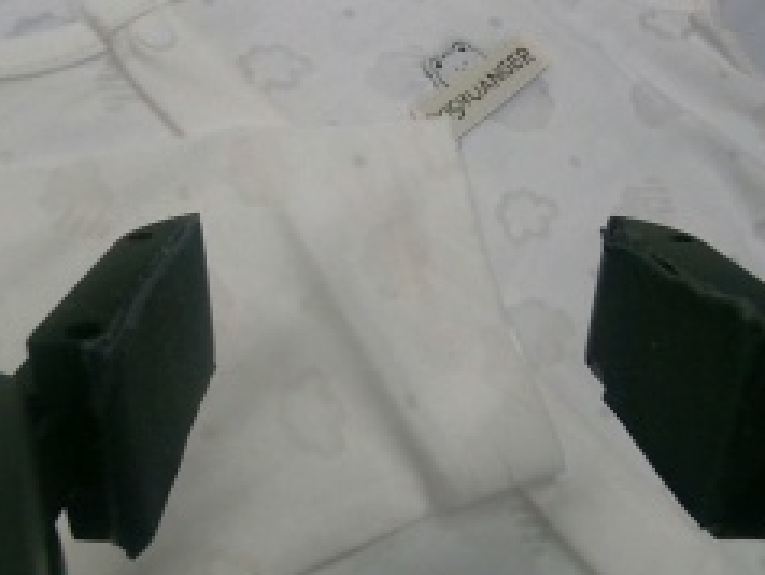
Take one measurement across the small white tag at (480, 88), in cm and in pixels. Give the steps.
True size: about 1.4 cm
Edge pixels: (464, 68), (496, 108)
Size in pixels = sqrt((496 - 464)^2 + (108 - 68)^2) = 51 px
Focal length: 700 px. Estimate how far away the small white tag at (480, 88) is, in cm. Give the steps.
Distance = focal length * true size / size in pixels = 700 * 1.4 / 51 = 19.2 cm
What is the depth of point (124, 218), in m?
0.146
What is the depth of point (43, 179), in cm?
14.7
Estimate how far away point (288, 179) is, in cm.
15.2
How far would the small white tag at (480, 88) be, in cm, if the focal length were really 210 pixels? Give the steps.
Distance = focal length * true size / size in pixels = 210 * 1.4 / 51 = 5.8 cm
